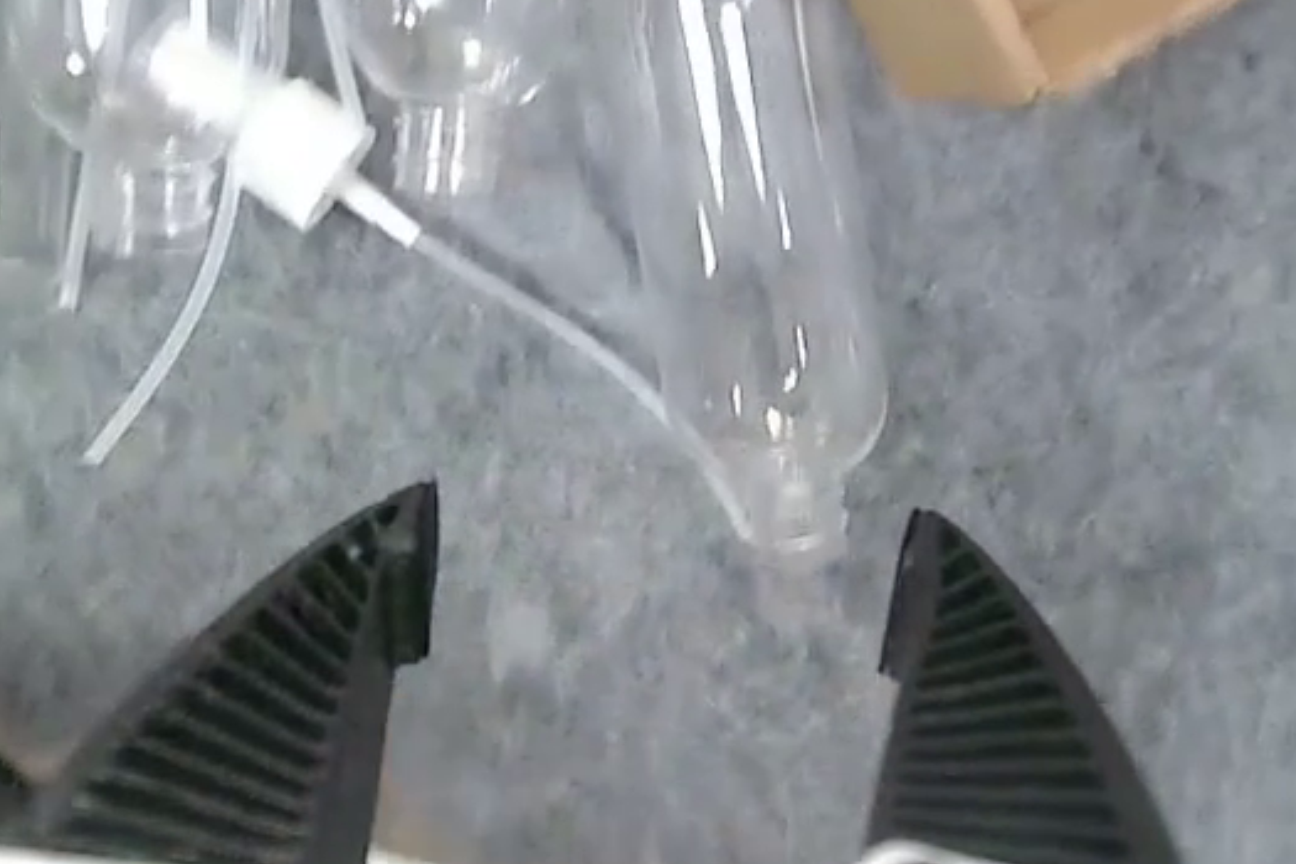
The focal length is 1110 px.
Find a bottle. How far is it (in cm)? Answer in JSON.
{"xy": [724, 65], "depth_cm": 22.6}
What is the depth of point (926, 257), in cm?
23.6
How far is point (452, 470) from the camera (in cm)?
23.7
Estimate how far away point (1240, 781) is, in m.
0.26
